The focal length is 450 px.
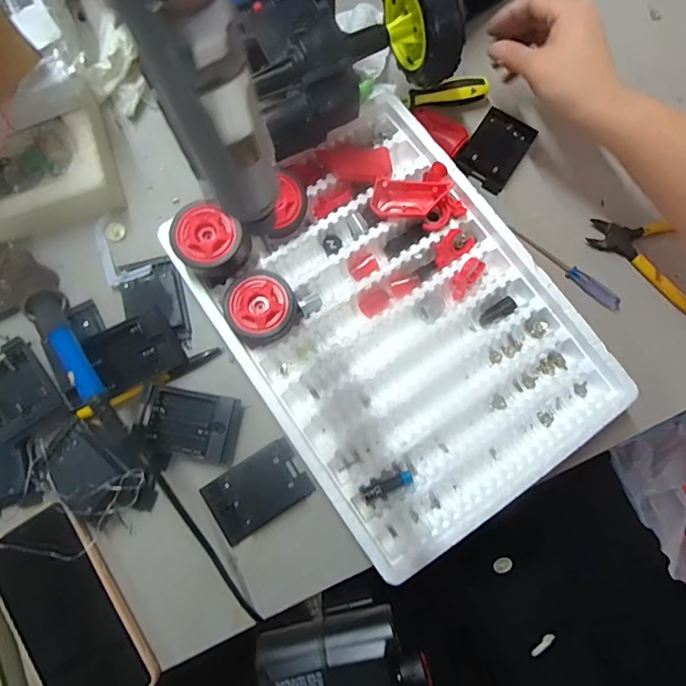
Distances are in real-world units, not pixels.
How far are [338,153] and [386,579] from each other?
13.80 inches

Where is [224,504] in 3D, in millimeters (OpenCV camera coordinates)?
(-96, 132, 368)

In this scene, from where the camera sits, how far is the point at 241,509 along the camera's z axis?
0.365 meters

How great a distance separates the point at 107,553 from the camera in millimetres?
364

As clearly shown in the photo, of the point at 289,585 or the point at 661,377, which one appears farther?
the point at 661,377

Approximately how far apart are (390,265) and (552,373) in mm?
171

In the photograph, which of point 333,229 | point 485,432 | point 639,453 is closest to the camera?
point 485,432

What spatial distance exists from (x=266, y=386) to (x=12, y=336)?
243 millimetres

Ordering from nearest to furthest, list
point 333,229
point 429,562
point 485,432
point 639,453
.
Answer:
point 429,562 < point 485,432 < point 333,229 < point 639,453

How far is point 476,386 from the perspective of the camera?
14.99 inches

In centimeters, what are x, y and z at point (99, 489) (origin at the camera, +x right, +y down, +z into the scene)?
(-18.6, 11.2, 34.4)

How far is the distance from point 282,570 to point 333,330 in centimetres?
20.3

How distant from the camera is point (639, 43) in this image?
484 millimetres

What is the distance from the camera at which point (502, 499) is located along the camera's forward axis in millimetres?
340

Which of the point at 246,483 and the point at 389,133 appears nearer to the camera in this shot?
the point at 246,483

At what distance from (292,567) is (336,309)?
216mm

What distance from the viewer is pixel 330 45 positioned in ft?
1.114

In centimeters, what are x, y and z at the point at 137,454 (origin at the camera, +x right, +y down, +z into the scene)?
(-16.8, 9.1, 36.7)

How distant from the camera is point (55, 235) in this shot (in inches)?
17.24

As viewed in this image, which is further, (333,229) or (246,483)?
(333,229)

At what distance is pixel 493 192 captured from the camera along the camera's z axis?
43.8 centimetres

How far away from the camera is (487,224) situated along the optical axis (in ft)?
1.296

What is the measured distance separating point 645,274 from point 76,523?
0.541 m
